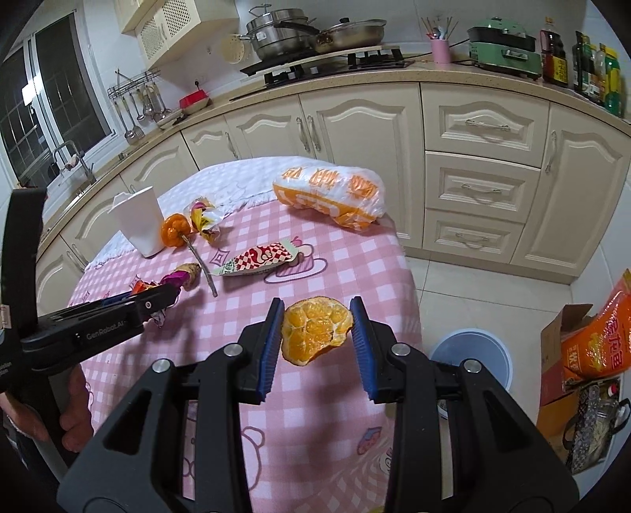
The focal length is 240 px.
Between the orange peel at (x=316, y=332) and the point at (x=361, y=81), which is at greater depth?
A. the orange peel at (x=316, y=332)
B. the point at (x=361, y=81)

B. the point at (x=361, y=81)

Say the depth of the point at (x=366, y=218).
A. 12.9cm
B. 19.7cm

B. 19.7cm

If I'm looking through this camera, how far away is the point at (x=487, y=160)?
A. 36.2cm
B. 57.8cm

B. 57.8cm

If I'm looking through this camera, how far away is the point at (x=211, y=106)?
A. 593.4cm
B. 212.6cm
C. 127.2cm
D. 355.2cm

C. 127.2cm

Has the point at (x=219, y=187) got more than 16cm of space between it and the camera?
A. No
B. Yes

B. Yes

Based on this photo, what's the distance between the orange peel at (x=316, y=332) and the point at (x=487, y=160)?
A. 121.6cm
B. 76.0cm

B. 76.0cm

